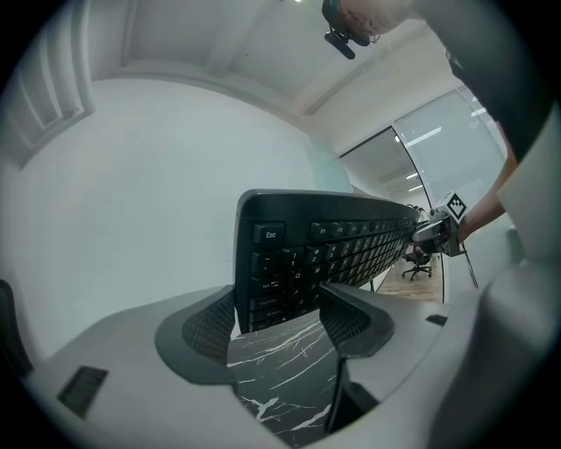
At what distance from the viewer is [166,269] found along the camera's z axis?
46.0cm

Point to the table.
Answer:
[280,369]

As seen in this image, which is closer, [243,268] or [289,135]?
[243,268]

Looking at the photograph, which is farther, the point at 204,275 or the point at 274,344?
the point at 204,275

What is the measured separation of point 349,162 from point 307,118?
117.2 centimetres

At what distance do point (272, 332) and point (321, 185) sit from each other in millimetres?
1335

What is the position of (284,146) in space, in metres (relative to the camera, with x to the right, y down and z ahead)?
(0.048, -0.728, 1.173)

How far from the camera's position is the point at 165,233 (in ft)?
1.61

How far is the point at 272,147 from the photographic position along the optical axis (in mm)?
1066

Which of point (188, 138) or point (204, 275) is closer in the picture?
point (204, 275)

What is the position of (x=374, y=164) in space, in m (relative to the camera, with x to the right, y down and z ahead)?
(1.997, -1.218, 2.297)

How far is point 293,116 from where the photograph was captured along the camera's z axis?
1.90m

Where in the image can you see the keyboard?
[316, 251]

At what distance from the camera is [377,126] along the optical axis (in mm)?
1397

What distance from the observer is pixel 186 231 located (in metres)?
0.55

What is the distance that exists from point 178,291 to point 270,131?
1397 millimetres

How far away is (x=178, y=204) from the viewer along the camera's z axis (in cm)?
55.4

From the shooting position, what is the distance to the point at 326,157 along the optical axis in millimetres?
1640

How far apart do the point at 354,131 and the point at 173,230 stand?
2498mm
